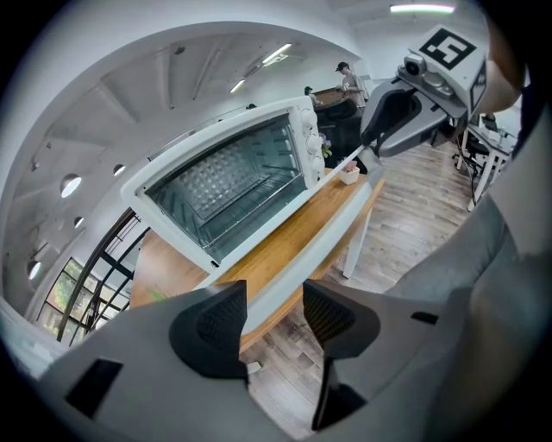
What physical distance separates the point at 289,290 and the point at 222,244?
0.278m

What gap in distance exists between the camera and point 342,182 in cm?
39.2

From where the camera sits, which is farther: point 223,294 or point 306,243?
point 306,243

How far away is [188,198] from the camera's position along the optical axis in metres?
0.382

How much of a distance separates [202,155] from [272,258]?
0.828 ft

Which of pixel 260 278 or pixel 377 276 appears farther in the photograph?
pixel 377 276

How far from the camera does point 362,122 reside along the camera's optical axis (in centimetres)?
12.8

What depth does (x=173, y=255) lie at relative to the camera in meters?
0.415

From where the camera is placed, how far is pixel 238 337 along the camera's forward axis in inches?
2.76

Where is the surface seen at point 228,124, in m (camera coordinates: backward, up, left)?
(-0.173, 0.148, 0.073)

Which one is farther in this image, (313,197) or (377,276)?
(377,276)

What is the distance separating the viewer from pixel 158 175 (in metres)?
0.144

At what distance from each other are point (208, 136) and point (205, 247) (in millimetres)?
207

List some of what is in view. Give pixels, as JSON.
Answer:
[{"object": "bar", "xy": [315, 245]}]

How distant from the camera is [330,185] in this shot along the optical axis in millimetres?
402

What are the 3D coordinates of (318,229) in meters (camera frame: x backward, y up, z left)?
(-0.298, -0.025, -0.105)

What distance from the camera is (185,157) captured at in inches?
6.34

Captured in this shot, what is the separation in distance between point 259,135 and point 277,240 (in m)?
0.319
